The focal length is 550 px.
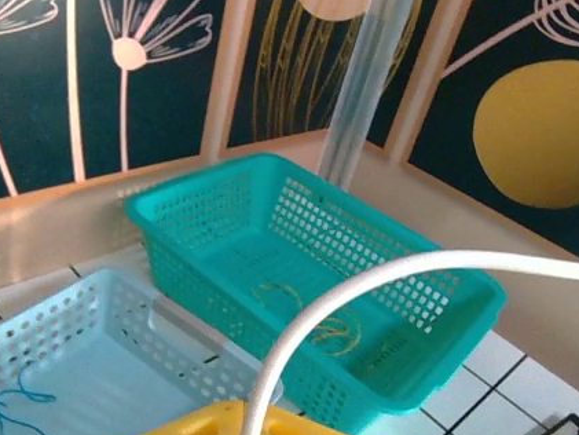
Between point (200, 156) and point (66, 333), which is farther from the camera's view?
point (200, 156)

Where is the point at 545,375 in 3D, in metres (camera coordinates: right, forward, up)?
(0.298, 0.664, -0.185)

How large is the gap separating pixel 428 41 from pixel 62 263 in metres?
0.55

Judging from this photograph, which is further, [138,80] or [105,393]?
[138,80]

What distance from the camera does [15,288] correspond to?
55.6 cm

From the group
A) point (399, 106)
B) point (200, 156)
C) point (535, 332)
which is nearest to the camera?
point (200, 156)

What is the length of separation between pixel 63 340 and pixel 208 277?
14.9cm

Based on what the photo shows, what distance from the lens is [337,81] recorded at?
0.80 m

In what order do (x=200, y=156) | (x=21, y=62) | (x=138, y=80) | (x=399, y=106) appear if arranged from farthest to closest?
(x=399, y=106)
(x=200, y=156)
(x=138, y=80)
(x=21, y=62)

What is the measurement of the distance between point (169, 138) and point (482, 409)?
17.76 inches

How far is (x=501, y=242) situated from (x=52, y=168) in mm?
571

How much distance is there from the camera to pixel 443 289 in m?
0.64

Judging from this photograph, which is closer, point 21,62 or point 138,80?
point 21,62

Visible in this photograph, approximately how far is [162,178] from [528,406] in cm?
48.5

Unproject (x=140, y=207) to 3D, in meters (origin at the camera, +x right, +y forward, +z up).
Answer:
(-0.158, 0.565, 0.011)

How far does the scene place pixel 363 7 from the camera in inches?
29.69

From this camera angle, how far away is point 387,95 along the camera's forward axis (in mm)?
817

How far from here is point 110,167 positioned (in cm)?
58.0

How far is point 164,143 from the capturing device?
0.62m

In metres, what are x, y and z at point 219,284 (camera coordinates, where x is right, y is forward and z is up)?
(-0.064, 0.490, -0.061)

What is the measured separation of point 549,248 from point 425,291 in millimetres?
185

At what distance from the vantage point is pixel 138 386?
0.49 meters

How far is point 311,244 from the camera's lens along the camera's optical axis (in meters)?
0.73
